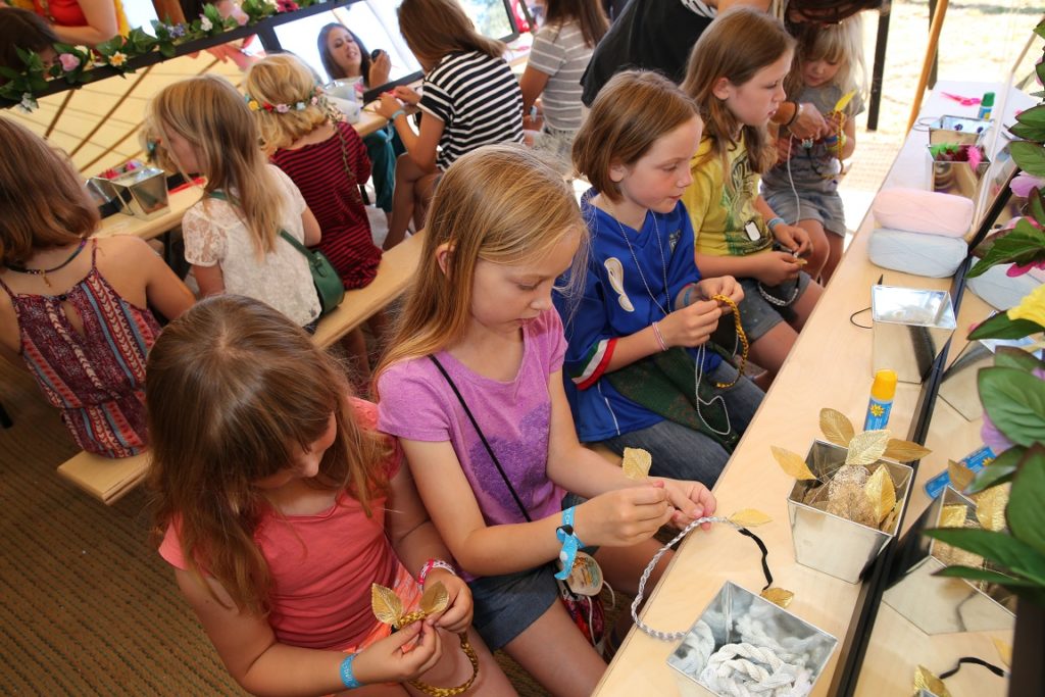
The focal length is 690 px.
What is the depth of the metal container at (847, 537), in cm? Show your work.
Opposite edges: (885, 461), (843, 581)
Real size ≈ 18.7 cm
Size in the image = √((885 − 843)² + (581 − 461)²) = 127 px
Depth = focal length × real size ÷ size in the image = 690 × 18.7 ÷ 127 = 101.6 cm
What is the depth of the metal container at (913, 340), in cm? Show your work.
Opposite edges: (913, 288), (913, 383)
Real size ≈ 19.3 cm
Size in the image = 383 − 288 = 95 px
Depth = focal length × real size ÷ size in the image = 690 × 19.3 ÷ 95 = 140.2 cm
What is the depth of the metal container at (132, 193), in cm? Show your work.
Opposite edges: (91, 194), (167, 179)
Real size ≈ 27.6 cm
Size in the image = √((167 − 91)² + (194 − 179)²) = 77 px
Depth = focal length × real size ÷ size in the image = 690 × 27.6 ÷ 77 = 247.3 cm
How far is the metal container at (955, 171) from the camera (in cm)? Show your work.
Opposite edges: (931, 167), (987, 167)
Real size ≈ 17.1 cm
Size in the image = 987 − 931 = 56 px
Depth = focal length × real size ÷ size in the image = 690 × 17.1 ÷ 56 = 210.7 cm
